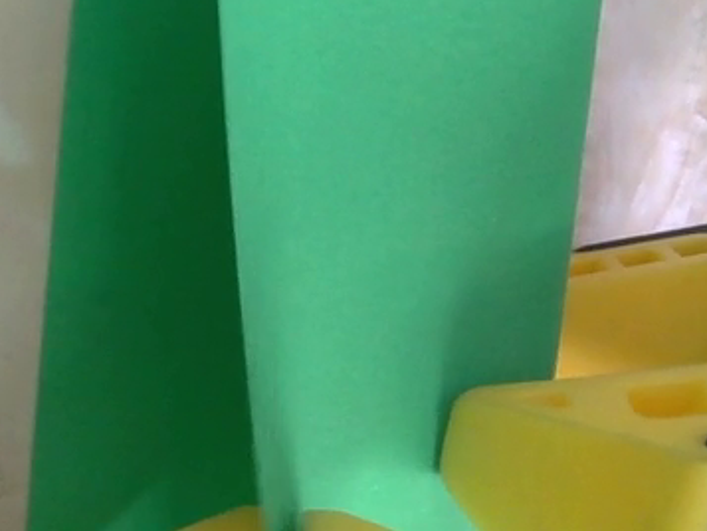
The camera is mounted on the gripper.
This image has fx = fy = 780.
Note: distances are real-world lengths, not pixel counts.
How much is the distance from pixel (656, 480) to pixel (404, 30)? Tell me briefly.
Around 5.7 centimeters.
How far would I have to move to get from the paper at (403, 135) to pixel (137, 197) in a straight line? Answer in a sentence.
It comes to 3.4 centimeters.
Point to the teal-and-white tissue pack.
I can't tell, because I don't see any teal-and-white tissue pack.
